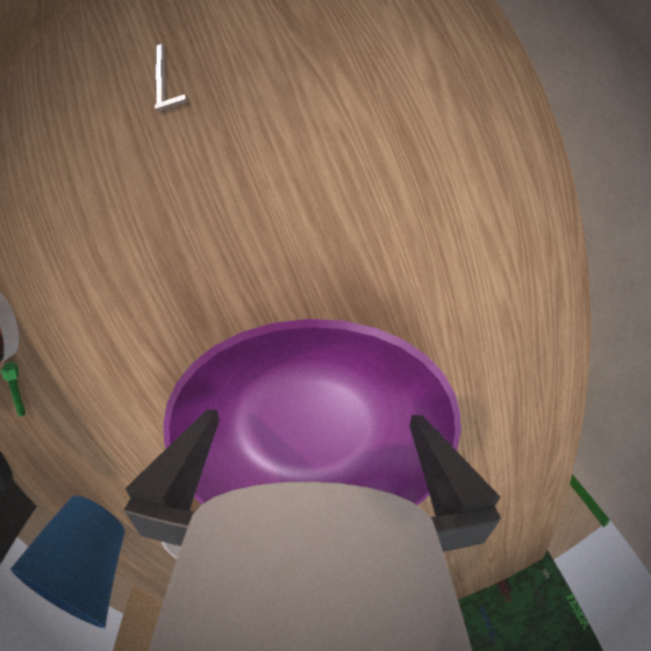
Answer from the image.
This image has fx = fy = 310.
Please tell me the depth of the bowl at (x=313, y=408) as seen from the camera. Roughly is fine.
About 15 cm.
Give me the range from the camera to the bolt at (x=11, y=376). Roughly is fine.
The bolt at (x=11, y=376) sits about 13 cm away.
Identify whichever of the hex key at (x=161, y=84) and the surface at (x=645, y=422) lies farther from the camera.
The surface at (x=645, y=422), it's more distant.
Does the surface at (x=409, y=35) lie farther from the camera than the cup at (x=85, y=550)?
no
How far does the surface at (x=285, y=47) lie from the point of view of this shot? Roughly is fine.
Its depth is about 9 cm.
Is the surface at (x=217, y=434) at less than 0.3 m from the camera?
yes
